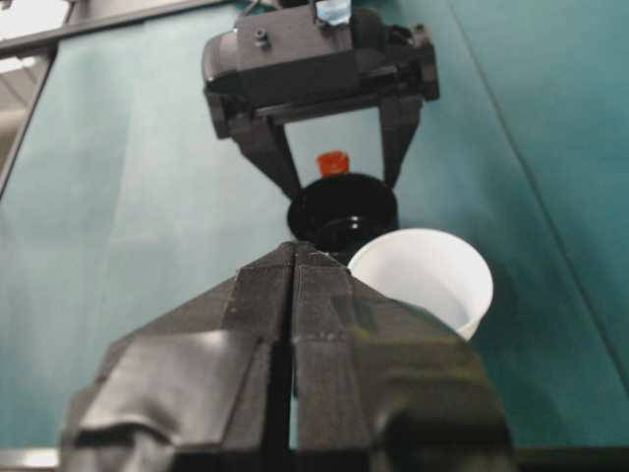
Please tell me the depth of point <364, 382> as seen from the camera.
6 centimeters, roughly.
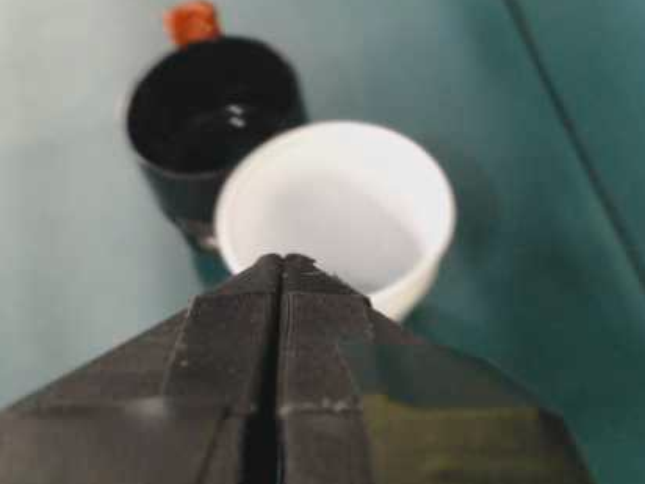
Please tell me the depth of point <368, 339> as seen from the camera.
9 centimeters, roughly.
